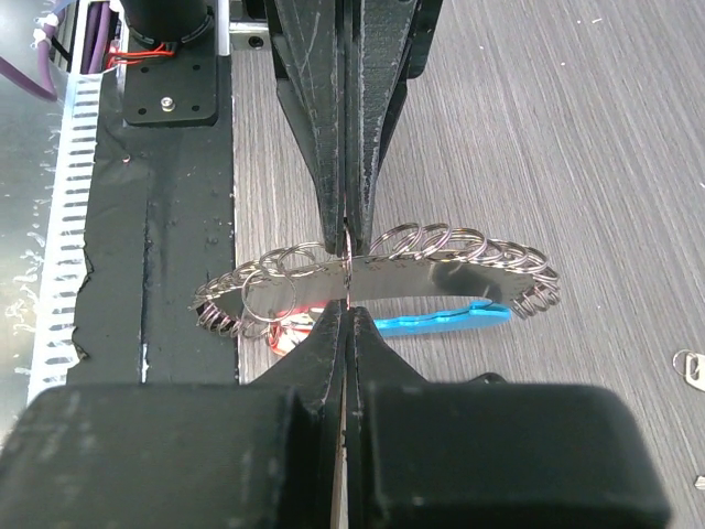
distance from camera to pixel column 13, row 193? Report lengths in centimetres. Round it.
Roughly 31 centimetres from the viewpoint.
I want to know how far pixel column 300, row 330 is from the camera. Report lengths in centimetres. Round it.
I'd say 28 centimetres.
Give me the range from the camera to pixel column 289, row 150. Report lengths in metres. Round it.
0.33 metres or so.
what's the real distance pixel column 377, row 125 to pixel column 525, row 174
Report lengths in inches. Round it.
About 10 inches apart.
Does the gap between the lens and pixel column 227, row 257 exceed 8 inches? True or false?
true
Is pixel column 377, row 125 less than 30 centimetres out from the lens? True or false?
true
